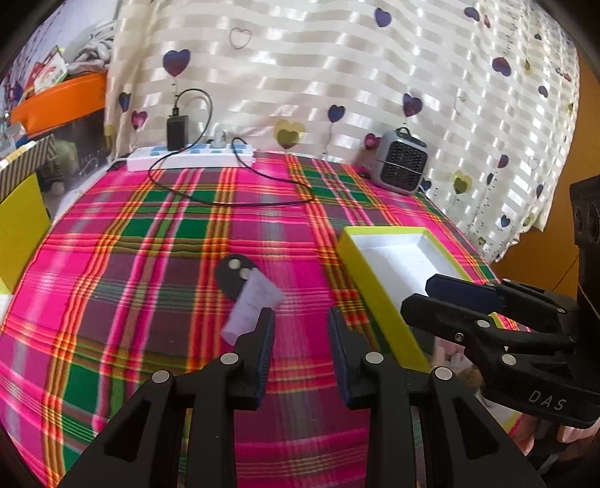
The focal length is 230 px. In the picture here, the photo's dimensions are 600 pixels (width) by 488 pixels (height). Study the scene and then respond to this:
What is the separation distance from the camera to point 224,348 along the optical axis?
15.9cm

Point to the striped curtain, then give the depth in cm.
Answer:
(337,75), 36.8 cm

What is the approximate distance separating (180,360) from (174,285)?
2.88 inches

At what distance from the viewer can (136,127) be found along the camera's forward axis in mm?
371

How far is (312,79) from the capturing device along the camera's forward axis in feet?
1.225

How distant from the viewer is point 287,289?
0.217 meters

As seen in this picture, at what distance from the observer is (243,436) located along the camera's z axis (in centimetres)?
11.4

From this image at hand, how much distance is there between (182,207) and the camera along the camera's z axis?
0.909 feet

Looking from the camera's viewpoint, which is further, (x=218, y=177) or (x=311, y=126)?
(x=311, y=126)

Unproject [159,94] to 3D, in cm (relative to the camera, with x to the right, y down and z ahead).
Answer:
(-29.8, -34.4, 33.4)

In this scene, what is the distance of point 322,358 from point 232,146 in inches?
15.04

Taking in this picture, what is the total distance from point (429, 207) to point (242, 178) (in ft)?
1.349

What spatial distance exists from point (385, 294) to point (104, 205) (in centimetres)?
38.7

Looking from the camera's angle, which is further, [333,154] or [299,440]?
[333,154]

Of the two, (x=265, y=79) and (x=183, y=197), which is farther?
(x=265, y=79)

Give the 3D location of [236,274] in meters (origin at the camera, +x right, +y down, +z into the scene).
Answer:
(-0.054, 0.016, 0.191)

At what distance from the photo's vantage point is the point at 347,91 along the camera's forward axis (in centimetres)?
39.5

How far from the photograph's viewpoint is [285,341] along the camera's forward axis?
0.577 feet
